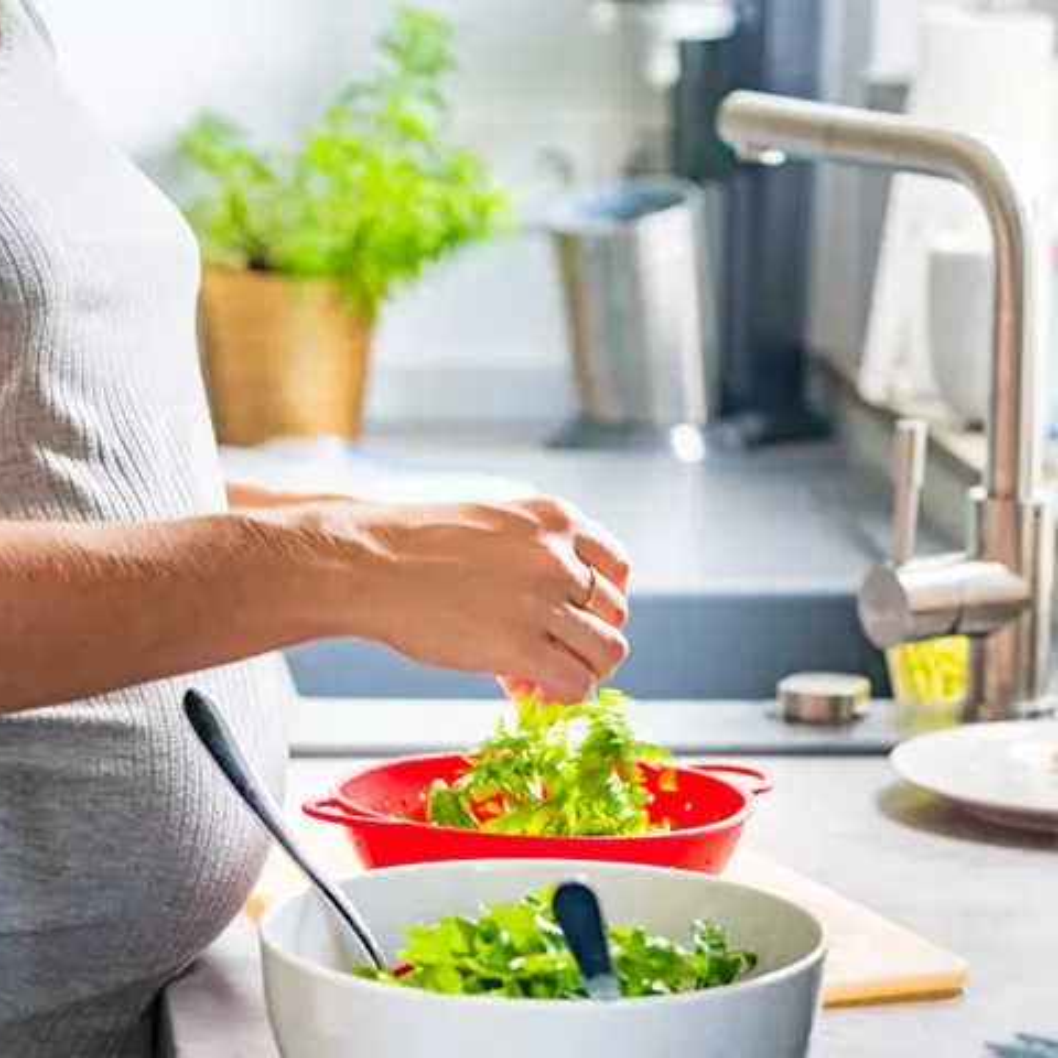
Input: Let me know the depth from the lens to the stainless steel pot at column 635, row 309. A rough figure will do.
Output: Maybe 3.2 m.
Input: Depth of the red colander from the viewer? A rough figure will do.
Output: 1.9 m or so.
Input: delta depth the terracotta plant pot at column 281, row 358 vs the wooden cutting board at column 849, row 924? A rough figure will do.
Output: My estimate is 1.3 m.
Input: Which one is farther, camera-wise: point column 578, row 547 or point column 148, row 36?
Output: Point column 148, row 36 sits farther back.
